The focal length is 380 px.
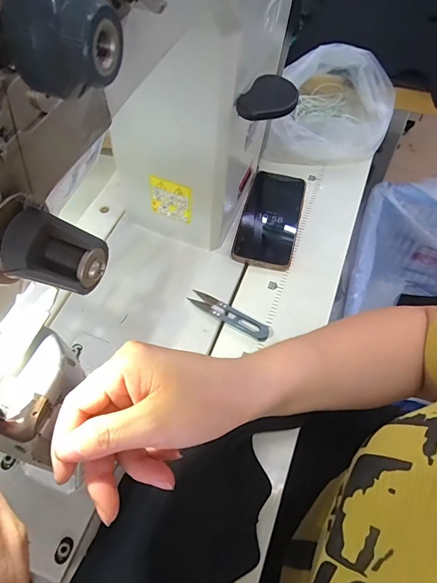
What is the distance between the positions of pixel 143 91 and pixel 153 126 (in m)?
0.032

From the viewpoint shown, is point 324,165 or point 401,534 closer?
point 401,534

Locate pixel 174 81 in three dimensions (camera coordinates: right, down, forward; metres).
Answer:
(-0.035, -0.170, 0.307)

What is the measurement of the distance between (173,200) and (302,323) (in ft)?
0.668

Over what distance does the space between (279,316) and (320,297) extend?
2.27 inches

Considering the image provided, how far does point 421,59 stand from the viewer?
587 millimetres

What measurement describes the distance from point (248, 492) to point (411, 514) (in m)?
0.179

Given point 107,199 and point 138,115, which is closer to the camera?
point 138,115

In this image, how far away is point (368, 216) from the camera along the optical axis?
28.92 inches

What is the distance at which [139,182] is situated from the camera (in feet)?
1.385

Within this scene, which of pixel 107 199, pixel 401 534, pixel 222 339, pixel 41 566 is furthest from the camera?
pixel 107 199

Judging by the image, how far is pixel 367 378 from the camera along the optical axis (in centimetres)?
30.9

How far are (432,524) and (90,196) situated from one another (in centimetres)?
55.6

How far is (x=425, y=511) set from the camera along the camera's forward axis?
0.194 meters

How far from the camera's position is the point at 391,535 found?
201mm

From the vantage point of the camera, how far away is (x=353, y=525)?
0.223m

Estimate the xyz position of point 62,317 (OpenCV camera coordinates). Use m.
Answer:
(-0.175, 0.029, 0.425)

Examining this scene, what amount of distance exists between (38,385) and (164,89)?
250 mm

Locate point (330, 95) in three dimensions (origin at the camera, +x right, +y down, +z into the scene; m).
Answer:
(0.186, -0.326, 0.631)

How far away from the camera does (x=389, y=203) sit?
0.774 metres

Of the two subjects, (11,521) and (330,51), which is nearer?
(11,521)

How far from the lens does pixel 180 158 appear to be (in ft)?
1.220

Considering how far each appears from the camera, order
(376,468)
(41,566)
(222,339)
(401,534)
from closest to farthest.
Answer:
(401,534)
(376,468)
(41,566)
(222,339)
